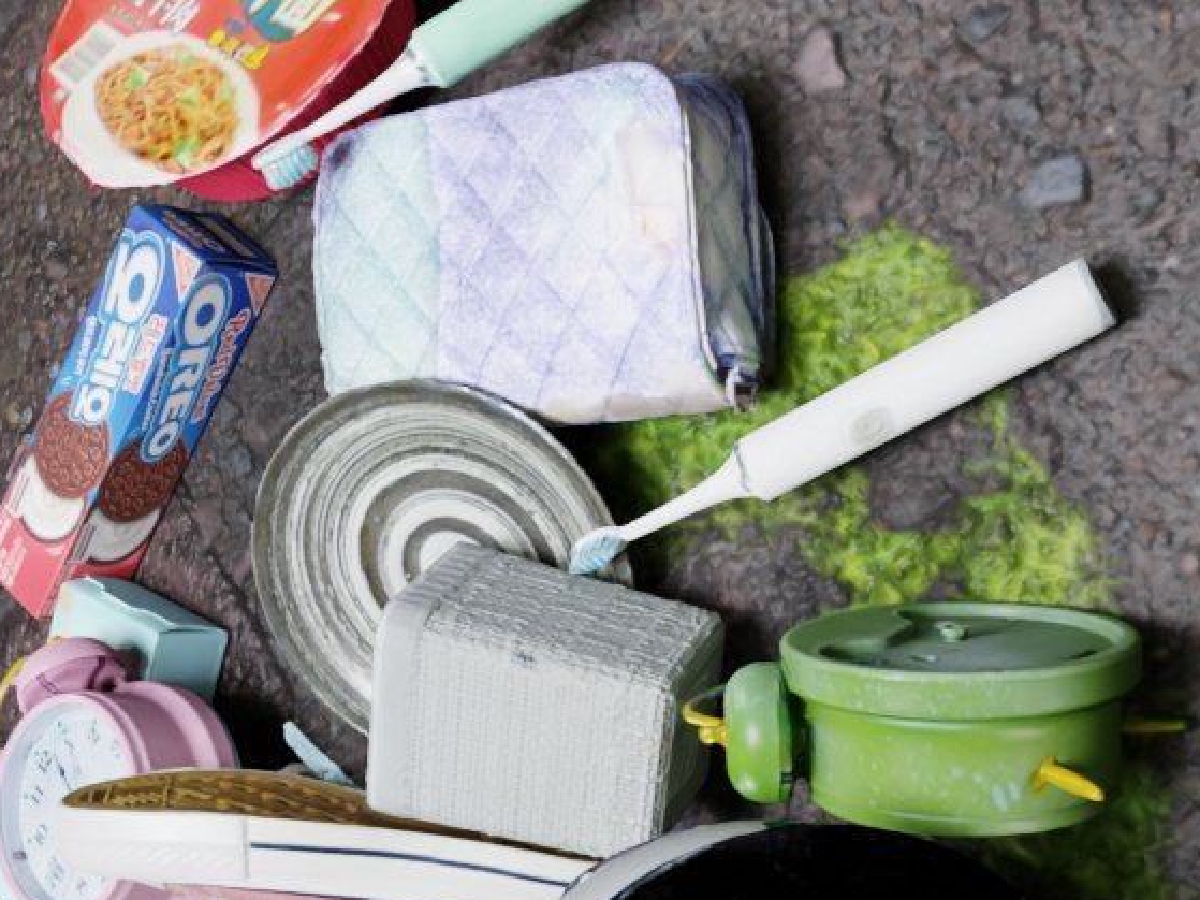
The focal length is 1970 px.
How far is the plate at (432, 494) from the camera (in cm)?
82.6
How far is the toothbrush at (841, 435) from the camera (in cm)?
72.1
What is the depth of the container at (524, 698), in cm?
75.8
